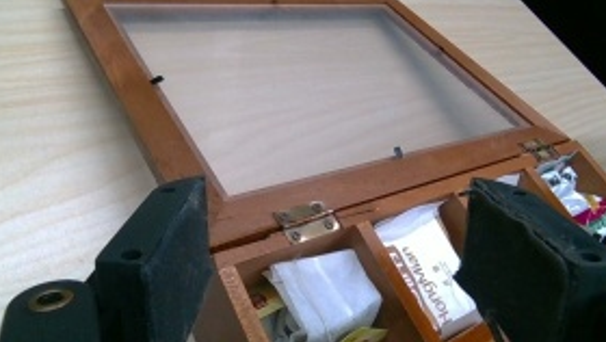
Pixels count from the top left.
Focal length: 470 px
1. What's the depth of the spot at (516, 148) in this frame, in centimeters?
about 27.5 cm
2. What's the z-distance of the spot at (198, 327) from the camera, in centimeters?
about 18.3 cm
3. Judging from the image, how far is the spot at (464, 37) from the spot at (531, 130), in centimeters?
about 18.1 cm
4. Where along the depth axis is the spot at (135, 243), counting from the camera, in centimeters?
about 7.3 cm
5. Is the separation between the spot at (390, 72) and the camera under 77 cm? (Y/N)
Y
6. delta depth the spot at (464, 37) vs the spot at (531, 130), in centimeters?
about 15.1 cm
7. Taking depth into account, what's the distance between the spot at (291, 193) and the spot at (390, 72), in centimeters?
about 20.1 cm
